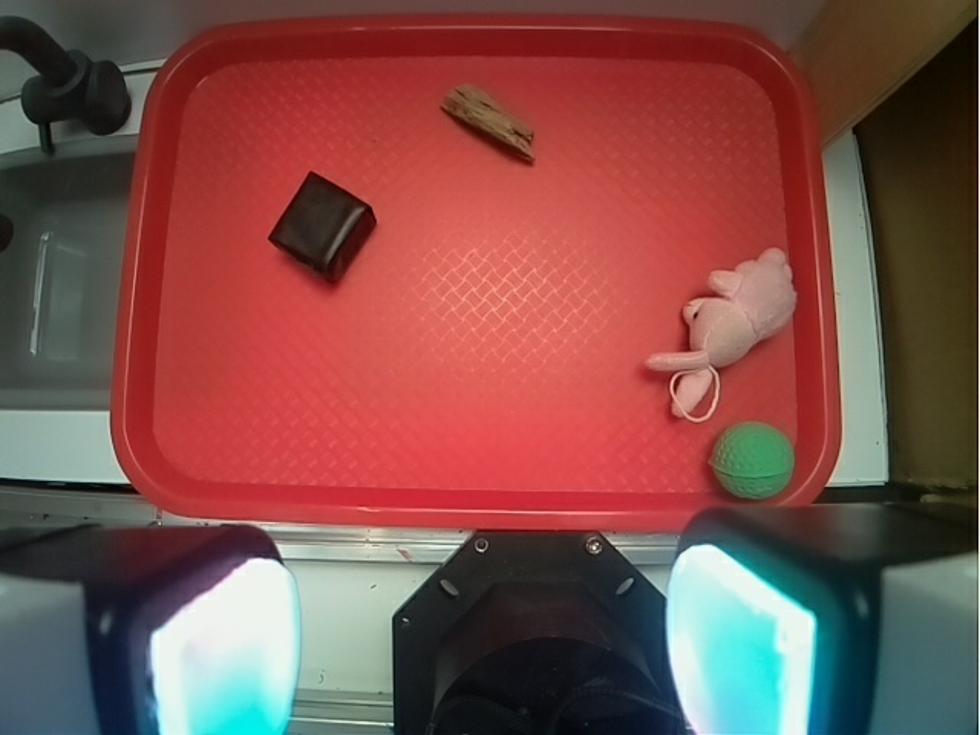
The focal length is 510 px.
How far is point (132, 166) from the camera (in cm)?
30.5
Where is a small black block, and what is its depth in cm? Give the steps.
Position in the image: (325, 227)
Edge pixels: (288, 203), (358, 250)
Span in the image = sqrt((358 - 288)^2 + (250 - 203)^2) = 84 px
Physical span: about 4.6 cm
Depth = focal length * physical span / span in the image = 510 * 4.6 / 84 = 27.9 cm
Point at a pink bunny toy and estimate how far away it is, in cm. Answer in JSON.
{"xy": [737, 319], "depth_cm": 26.8}
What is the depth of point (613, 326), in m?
0.293
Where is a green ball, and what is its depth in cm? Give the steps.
Position in the image: (752, 461)
Edge pixels: (712, 454), (794, 467)
Span in the image = sqrt((794 - 712)^2 + (467 - 454)^2) = 83 px
Physical span: about 4.2 cm
Depth = focal length * physical span / span in the image = 510 * 4.2 / 83 = 25.8 cm
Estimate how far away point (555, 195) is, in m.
0.298
